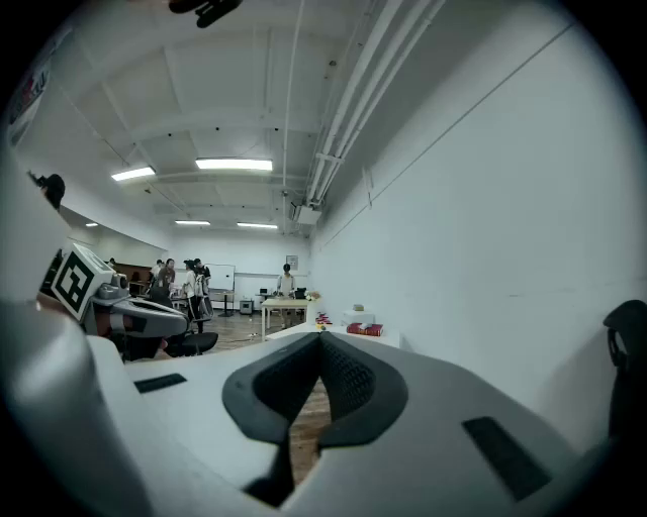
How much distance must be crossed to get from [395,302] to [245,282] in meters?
5.753

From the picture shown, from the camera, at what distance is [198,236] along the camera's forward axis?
211.91 inches

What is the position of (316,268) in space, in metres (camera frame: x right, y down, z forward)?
(-0.152, 0.422, 4.980)

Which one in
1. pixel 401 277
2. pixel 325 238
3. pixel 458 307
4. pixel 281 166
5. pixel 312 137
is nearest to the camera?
pixel 458 307

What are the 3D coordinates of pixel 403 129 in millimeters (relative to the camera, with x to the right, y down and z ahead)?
(836, -1278, 1174)

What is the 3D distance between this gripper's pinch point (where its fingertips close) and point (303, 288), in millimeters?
6330

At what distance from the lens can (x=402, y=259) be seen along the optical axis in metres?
1.275

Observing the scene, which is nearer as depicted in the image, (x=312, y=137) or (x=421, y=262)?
(x=421, y=262)

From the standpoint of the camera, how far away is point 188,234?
17.255 feet

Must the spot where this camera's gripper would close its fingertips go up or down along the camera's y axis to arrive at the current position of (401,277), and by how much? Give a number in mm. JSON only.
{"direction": "down", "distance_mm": 144}

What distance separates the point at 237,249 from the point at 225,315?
8.531ft

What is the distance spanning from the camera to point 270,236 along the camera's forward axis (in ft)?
20.387

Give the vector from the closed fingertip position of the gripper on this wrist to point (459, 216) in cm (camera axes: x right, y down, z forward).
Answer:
(87.5, -29.7, 64.4)

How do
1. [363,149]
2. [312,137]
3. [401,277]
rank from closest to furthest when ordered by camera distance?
[401,277] → [363,149] → [312,137]

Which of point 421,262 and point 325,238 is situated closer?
point 421,262

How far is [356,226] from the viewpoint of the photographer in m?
2.286

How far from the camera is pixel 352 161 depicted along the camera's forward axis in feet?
8.226

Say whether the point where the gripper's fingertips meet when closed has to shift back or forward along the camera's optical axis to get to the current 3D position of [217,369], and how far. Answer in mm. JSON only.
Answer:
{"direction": "back", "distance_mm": 57}

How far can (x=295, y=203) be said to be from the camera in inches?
142.69

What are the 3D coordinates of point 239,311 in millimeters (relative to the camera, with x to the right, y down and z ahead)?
(-3234, 2213, 5368)

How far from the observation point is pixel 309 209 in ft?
11.980

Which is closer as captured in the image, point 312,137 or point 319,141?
point 319,141

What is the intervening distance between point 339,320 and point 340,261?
1127mm

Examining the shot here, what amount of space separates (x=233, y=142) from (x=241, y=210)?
2655 millimetres

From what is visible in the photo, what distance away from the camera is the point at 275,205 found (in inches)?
181.86

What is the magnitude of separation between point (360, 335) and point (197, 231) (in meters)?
7.214

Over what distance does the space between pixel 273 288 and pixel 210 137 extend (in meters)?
5.253
